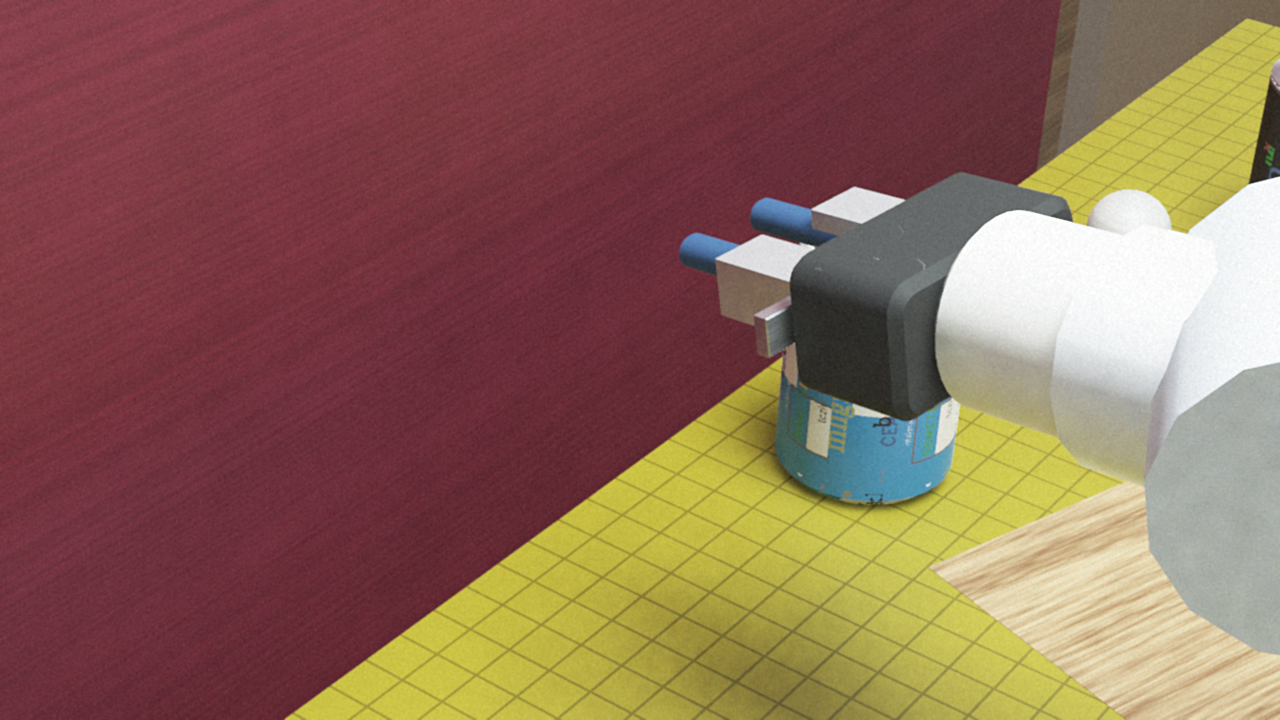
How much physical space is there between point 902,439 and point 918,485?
28 millimetres

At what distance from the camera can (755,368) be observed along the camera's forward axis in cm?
134.1

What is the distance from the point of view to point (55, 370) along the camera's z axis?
0.860m

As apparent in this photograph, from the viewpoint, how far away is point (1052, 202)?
0.732m

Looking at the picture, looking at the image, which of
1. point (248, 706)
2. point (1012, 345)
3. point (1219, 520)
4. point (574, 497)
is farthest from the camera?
point (574, 497)

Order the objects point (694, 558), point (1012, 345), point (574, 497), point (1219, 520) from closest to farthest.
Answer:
point (1219, 520), point (1012, 345), point (694, 558), point (574, 497)

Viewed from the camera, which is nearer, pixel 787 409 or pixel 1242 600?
pixel 1242 600

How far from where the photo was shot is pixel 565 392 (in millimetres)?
1172

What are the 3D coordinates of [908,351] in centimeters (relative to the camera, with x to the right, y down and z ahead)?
(8.4, -0.3, 69.3)

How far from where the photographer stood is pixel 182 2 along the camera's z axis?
2.779 ft

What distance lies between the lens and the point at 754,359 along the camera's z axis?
133.6 centimetres

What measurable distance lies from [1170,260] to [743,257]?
0.159 meters

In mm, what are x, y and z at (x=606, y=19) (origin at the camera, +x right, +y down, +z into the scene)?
(-16, -166, 1084)

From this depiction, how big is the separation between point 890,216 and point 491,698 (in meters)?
0.247

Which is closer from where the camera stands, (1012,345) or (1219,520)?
(1219,520)

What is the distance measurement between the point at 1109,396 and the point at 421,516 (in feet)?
1.710

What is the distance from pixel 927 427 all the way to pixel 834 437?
0.039m

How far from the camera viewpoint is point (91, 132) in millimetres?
832

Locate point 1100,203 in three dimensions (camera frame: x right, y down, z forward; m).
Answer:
(0.233, -0.079, 1.129)

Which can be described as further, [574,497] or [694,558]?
[574,497]

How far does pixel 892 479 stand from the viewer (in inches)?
37.18

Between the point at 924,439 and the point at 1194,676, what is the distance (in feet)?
0.492

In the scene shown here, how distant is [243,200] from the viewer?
0.914 metres
